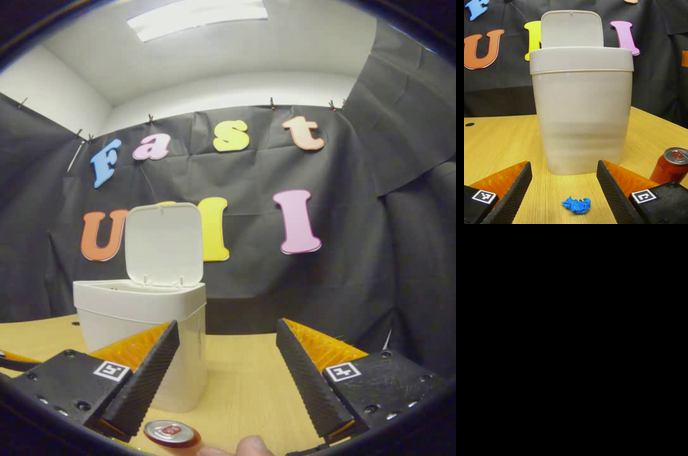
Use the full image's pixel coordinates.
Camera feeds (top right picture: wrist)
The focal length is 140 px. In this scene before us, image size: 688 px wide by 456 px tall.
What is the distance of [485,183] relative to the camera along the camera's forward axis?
0.267ft

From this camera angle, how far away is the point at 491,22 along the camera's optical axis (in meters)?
0.58

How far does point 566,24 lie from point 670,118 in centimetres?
89.4

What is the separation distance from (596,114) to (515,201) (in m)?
0.19

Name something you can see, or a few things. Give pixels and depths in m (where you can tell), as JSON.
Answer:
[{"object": "blue crumpled paper", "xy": [576, 205], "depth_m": 0.181}, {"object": "raised lid", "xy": [572, 29], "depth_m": 0.332}, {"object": "worktop", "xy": [482, 142], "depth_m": 0.384}, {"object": "red pop can", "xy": [672, 165]}, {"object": "white garbage bin", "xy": [581, 107], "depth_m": 0.224}]

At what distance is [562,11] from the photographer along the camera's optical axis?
301 mm

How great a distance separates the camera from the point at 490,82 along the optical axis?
2.140 ft

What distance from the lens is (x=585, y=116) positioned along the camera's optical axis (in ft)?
0.76

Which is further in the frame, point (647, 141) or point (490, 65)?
point (490, 65)

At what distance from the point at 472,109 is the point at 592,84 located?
2.645ft

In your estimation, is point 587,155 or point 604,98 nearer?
point 604,98

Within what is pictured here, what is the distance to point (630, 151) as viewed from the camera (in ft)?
1.16

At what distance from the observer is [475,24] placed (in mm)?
544

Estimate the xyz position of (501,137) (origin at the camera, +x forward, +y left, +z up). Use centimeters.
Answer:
(44.1, 26.9, -10.8)

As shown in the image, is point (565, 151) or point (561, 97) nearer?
point (561, 97)

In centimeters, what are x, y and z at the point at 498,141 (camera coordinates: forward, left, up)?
(40.9, 26.2, -11.9)

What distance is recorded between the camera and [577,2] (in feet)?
2.16
